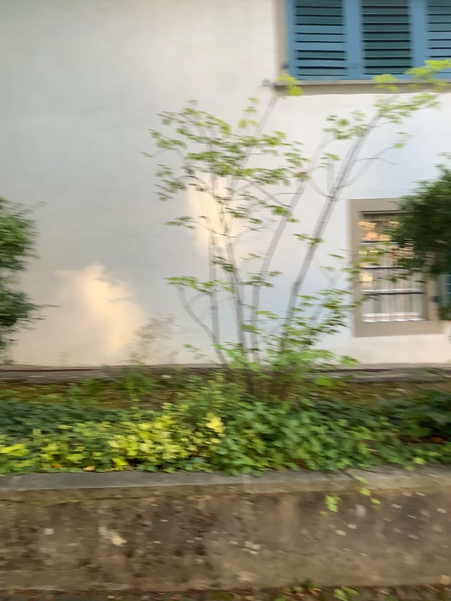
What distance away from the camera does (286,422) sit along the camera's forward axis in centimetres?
253

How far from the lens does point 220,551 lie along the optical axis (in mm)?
2197

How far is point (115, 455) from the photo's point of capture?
7.70 feet

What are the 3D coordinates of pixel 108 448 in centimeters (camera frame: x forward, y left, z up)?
(240, 56, -74)

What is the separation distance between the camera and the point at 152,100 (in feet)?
11.4

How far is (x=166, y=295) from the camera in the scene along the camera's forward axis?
16.0 ft

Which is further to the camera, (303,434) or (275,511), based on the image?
(303,434)

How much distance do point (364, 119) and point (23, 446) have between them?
2555mm

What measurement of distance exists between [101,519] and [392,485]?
130 cm

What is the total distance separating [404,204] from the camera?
283 cm

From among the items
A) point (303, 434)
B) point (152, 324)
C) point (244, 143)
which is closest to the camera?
point (303, 434)

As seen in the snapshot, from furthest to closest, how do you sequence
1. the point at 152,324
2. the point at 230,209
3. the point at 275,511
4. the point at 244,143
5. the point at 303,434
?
1. the point at 152,324
2. the point at 230,209
3. the point at 244,143
4. the point at 303,434
5. the point at 275,511

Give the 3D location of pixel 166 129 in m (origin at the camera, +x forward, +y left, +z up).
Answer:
(3.38, 0.39, 1.12)

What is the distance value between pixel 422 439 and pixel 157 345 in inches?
116

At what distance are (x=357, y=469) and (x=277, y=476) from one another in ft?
1.22

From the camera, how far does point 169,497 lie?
2184 millimetres

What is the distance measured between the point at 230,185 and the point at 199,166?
0.86 feet

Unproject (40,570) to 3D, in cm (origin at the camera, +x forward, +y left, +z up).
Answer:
(214, 79, -119)

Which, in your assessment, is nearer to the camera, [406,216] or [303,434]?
[303,434]

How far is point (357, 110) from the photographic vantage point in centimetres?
310

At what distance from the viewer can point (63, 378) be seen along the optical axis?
4.05 metres

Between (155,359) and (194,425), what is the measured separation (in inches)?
95.5
